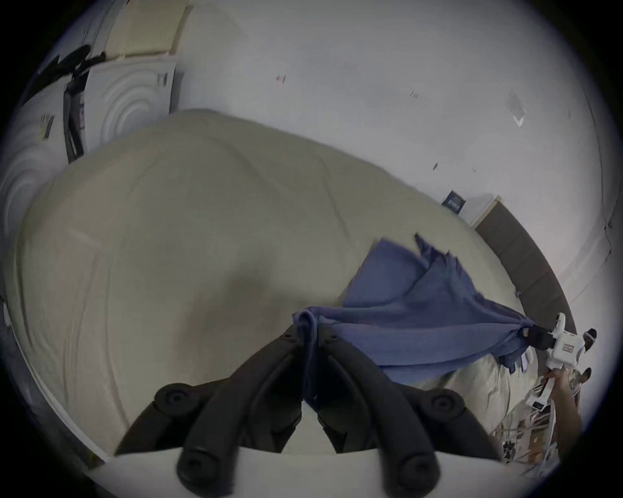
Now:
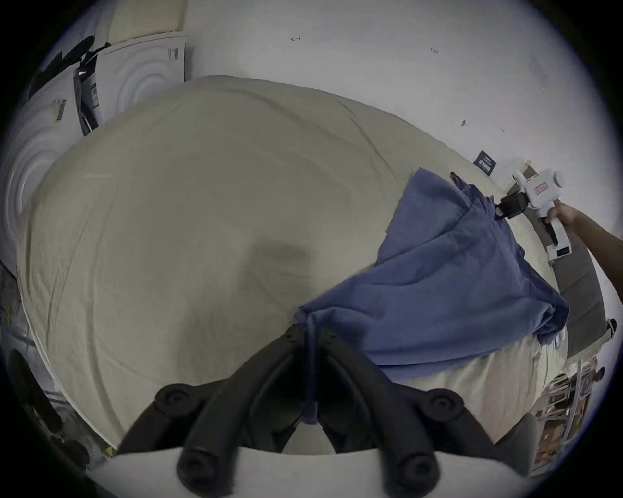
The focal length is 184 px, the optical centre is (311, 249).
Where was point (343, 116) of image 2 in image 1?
[317, 179]
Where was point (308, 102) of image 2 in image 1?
[285, 160]
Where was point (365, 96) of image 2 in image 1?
[342, 143]
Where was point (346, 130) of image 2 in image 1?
[316, 201]
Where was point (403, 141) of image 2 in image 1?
[372, 203]
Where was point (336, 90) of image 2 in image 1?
[315, 136]
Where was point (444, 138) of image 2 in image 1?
[416, 183]
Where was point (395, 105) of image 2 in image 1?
[370, 153]
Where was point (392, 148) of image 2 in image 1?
[359, 217]
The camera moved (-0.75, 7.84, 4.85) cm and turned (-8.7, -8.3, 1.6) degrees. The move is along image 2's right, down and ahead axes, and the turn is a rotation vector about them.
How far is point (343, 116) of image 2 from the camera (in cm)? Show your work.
Same point in image 1: (317, 179)
Lens distortion: too large to triangulate
Estimated depth ≈ 38.6 cm
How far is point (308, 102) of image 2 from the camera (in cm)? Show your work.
Same point in image 1: (285, 160)
Lens distortion: too large to triangulate
Estimated depth ≈ 40.9 cm
